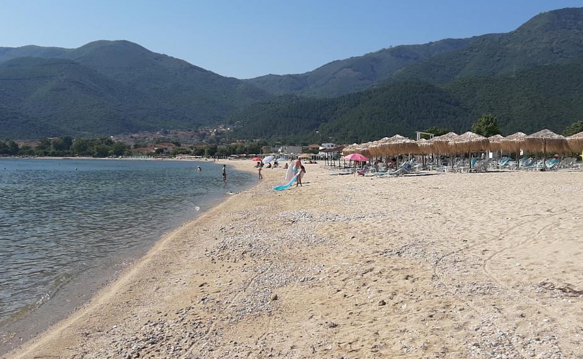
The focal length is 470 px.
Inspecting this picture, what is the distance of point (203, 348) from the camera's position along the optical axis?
4870 millimetres

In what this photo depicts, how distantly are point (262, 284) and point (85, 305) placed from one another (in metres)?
2.87

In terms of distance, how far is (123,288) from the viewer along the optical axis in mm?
7993

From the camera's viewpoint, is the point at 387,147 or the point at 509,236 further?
the point at 387,147

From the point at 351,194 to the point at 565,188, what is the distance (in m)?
6.92

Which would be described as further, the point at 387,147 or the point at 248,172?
the point at 248,172

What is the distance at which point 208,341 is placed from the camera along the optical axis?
5.05 m

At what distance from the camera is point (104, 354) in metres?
5.10

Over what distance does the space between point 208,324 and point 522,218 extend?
23.1ft

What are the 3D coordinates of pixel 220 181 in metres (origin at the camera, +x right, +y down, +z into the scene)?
(-5.99, 0.18, 38.71)

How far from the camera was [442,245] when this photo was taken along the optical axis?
8028 millimetres

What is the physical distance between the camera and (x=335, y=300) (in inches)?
231

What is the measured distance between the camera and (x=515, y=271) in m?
6.20

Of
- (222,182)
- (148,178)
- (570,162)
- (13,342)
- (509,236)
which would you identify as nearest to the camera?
(13,342)

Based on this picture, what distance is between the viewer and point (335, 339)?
15.4ft

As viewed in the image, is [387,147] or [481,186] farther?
[387,147]

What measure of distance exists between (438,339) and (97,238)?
1101cm

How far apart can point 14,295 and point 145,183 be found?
1182 inches

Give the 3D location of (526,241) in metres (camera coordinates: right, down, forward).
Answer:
(3.77, 1.00, 7.71)

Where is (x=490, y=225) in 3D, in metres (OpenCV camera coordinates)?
(3.86, 0.90, 9.27)

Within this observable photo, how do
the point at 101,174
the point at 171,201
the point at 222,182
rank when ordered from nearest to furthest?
the point at 171,201, the point at 222,182, the point at 101,174

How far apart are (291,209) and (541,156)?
99.9ft

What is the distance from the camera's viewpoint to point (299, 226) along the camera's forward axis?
11.7 metres
